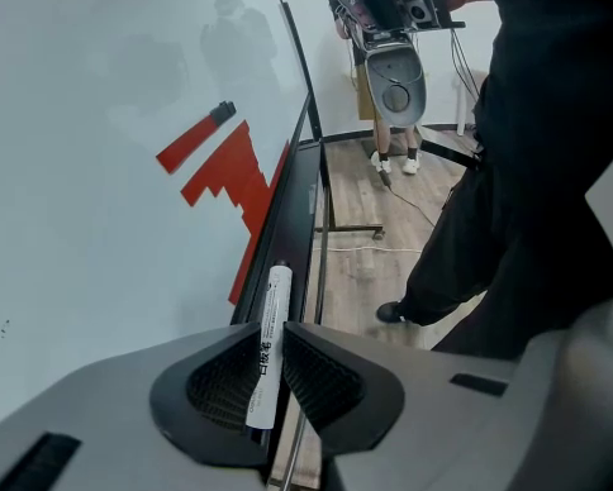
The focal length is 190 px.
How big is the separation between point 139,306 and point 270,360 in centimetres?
8.3

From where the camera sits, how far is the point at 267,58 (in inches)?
7.93

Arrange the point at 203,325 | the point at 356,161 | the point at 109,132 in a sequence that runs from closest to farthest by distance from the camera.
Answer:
the point at 109,132 < the point at 203,325 < the point at 356,161

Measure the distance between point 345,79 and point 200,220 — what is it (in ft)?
6.535

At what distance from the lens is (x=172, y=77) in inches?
2.50

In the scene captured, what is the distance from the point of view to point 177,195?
0.258 feet

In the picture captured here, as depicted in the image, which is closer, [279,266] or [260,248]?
[279,266]

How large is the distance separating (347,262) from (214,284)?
0.975 m

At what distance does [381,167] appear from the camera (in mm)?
1354

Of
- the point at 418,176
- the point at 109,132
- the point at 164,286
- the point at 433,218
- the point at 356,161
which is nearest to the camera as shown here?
the point at 109,132

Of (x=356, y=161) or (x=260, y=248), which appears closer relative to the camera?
(x=260, y=248)

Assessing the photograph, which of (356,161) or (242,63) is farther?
(356,161)

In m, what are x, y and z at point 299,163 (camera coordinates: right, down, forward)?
(-0.007, -0.114, 0.252)

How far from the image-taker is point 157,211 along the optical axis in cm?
6.7

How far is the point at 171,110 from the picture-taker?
2.67 inches

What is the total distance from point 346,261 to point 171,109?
103.0cm

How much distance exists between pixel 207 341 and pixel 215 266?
0.150ft

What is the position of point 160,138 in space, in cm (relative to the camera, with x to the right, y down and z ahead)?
(-6.7, -5.0, 6.4)

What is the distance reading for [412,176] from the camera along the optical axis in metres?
1.367

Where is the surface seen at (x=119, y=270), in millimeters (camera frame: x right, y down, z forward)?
(-68, 11, 50)

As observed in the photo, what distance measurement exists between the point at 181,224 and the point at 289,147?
0.243m

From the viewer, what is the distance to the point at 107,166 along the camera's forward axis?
0.042 meters

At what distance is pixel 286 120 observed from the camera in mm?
274
